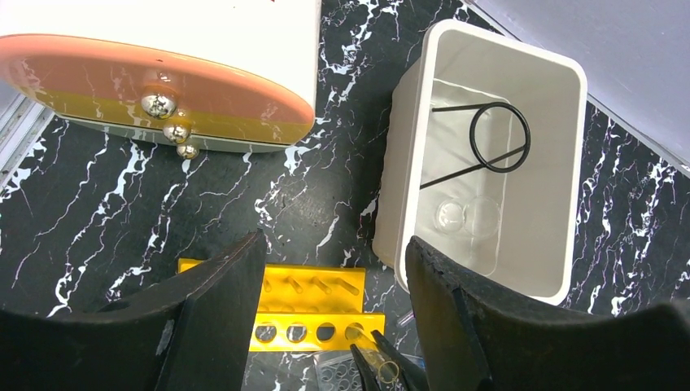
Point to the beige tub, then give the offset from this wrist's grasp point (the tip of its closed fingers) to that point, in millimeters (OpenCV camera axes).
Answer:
(408, 163), offset (73, -54, 208)

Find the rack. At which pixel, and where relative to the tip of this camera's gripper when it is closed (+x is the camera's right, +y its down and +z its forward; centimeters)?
(313, 327), offset (-2.4, 11.7, 22.1)

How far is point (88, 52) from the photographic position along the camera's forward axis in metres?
0.19

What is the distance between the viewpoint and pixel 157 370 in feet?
0.21

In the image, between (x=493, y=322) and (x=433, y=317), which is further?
(x=433, y=317)

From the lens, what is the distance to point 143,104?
0.742ft

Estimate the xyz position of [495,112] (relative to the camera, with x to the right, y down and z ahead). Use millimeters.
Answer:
(237, -131, 527)

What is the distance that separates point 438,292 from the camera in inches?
3.90

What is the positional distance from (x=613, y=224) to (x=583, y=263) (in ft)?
0.31

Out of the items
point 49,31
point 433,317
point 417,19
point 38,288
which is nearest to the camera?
point 433,317

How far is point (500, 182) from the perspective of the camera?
20.01 inches

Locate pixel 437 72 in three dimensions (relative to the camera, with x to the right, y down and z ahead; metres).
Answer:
(0.129, -0.165, 0.457)

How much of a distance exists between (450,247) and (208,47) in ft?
1.40

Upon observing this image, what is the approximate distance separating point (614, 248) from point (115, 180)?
776mm

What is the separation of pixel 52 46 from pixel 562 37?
2.116ft

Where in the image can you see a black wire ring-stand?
(488,147)

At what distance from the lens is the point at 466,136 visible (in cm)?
53.1

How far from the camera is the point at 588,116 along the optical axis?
1.974 feet

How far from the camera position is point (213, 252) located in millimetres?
433

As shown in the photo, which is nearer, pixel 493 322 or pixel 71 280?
pixel 493 322
